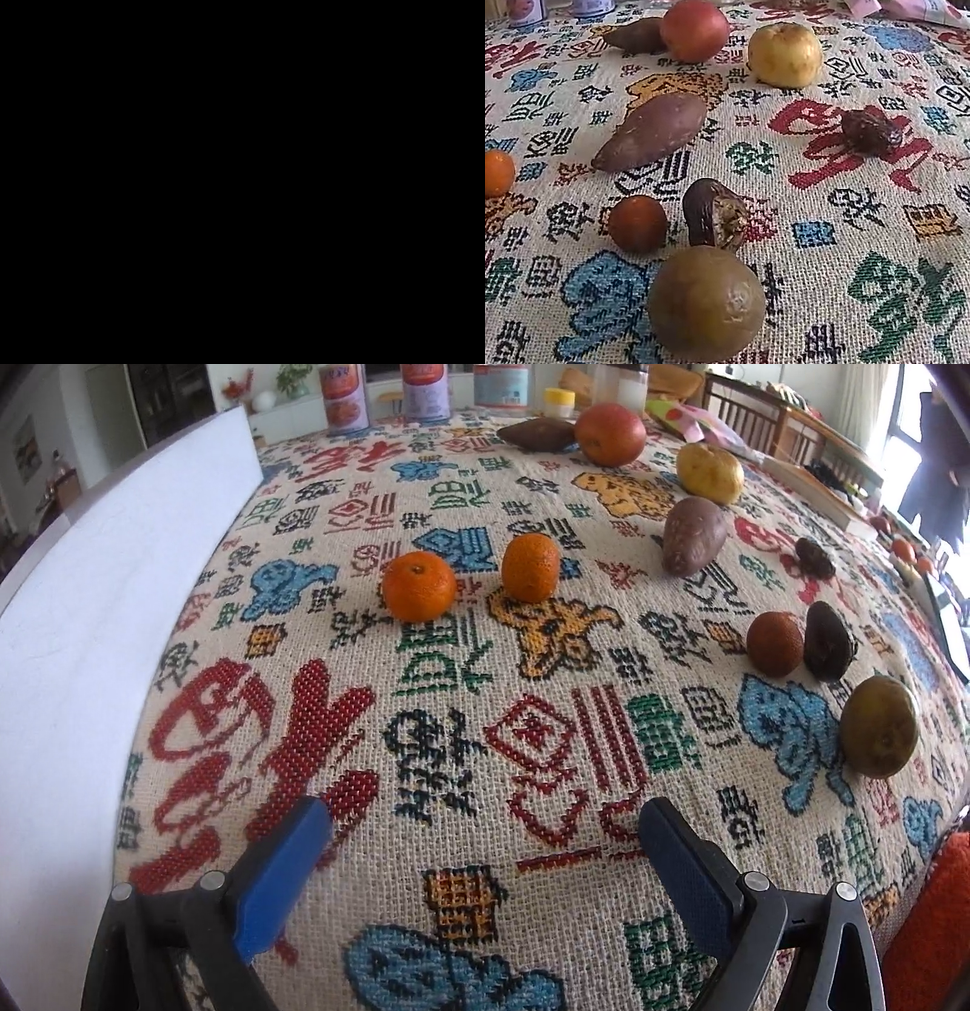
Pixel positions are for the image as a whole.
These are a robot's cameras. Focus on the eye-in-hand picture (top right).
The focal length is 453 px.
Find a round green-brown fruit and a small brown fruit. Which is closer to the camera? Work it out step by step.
Round green-brown fruit: pixel (707, 304), depth: about 16.7 cm
Small brown fruit: pixel (637, 224), depth: about 22.3 cm
Compare the depths: 16.7 < 22.3
Closer to the camera: round green-brown fruit
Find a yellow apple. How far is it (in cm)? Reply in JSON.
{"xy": [786, 55], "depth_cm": 36.0}
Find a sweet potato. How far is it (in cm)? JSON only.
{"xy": [652, 132], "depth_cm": 27.9}
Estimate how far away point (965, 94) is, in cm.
41.3
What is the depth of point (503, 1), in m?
2.187
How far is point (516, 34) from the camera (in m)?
0.523
